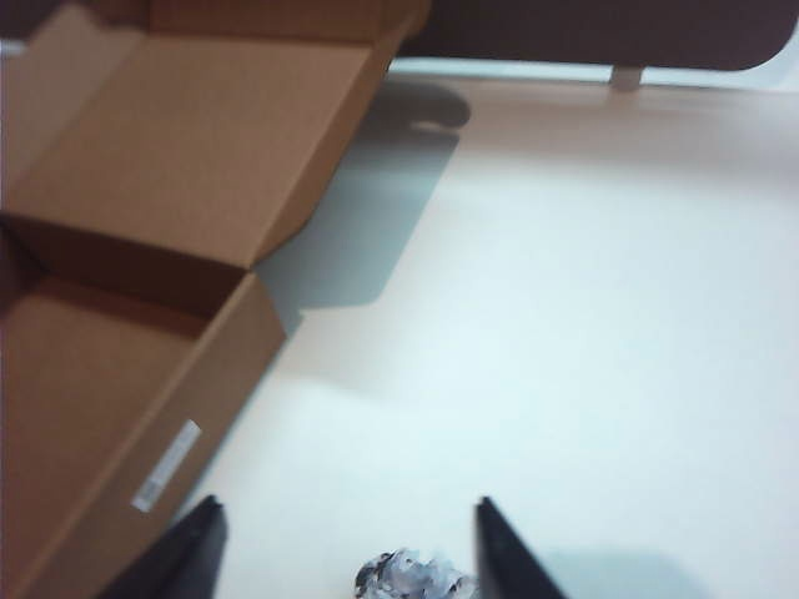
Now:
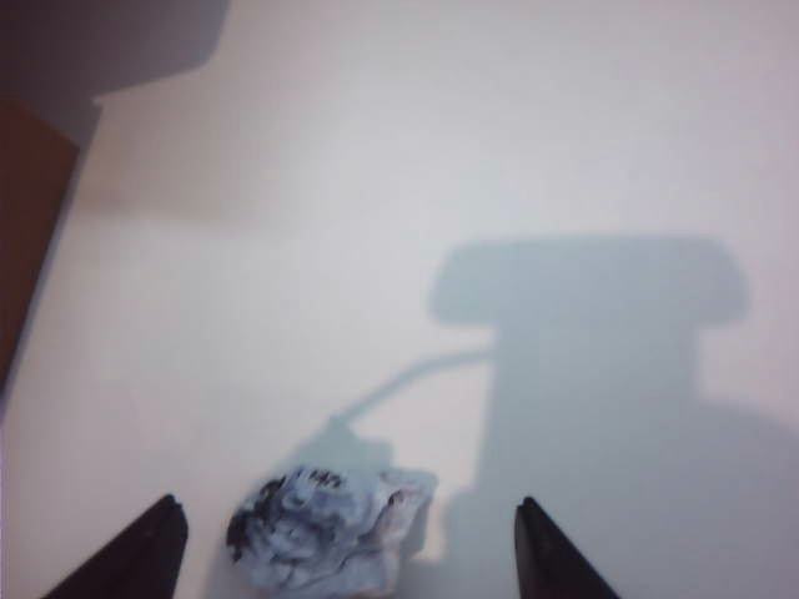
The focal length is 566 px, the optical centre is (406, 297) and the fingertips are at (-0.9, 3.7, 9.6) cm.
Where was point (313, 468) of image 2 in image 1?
[407, 556]
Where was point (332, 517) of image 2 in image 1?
[423, 579]
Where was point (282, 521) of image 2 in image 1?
[388, 581]
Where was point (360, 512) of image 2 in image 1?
[441, 579]
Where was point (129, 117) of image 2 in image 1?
[322, 326]
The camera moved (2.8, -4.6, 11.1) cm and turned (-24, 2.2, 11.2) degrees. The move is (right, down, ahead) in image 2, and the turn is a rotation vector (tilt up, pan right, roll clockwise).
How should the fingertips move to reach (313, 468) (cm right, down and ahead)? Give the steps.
In image 1: (407, 556)
Lens distortion: small
Without the rotation = (407, 556) rotated by (24, -2.2, -11.2) degrees = (410, 302)
Disparity in y = 302 − 468 = -166 px
Pixels from centre = 302 − 297 = 5 px
Depth = (focal length × move down − pixels from centre × move ahead) ÷ disparity = (566 × (-4.6) − 5 × 11.1) ÷ (-166) = (-2603.6 − 55.5) ÷ (-166) = -2659.1 ÷ (-166) = 16.0 cm
Right of the camera = (x − centre x) × depth ÷ focal length = (313 − 406) × 16.0 ÷ 566 = -2.6 cm
Down from the camera = (y − centre y) × depth ÷ focal length = (468 − 297) × 16.0 ÷ 566 = 4.8 cm
Offset = (right, down, depth) − fingertips = (-2.6, 4.8, 16.0) − (-0.9, 3.7, 9.6) = (-1.7, 1.1, 6.4) cm
Between the fingers? no
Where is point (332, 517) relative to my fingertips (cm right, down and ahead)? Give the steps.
In image 1: (423, 579)
Lens distortion: small
Without the rotation = (423, 579) rotated by (24, -2.2, -11.2) degrees = (427, 317)
Disparity in y = 317 − 517 = -200 px
Pixels from centre = 317 − 297 = 20 px
Depth = (focal length × move down − pixels from centre × move ahead) ÷ disparity = (566 × (-4.6) − 20 × 11.1) ÷ (-200) = (-2603.6 − 222) ÷ (-200) = -2825.6 ÷ (-200) = 14.1 cm
Right of the camera = (x − centre x) × depth ÷ focal length = (332 − 406) × 14.1 ÷ 566 = -1.8 cm
Down from the camera = (y − centre y) × depth ÷ focal length = (517 − 297) × 14.1 ÷ 566 = 5.5 cm
Offset = (right, down, depth) − fingertips = (-1.8, 5.5, 14.1) − (-0.9, 3.7, 9.6) = (-0.9, 1.8, 4.5) cm
Between the fingers? no
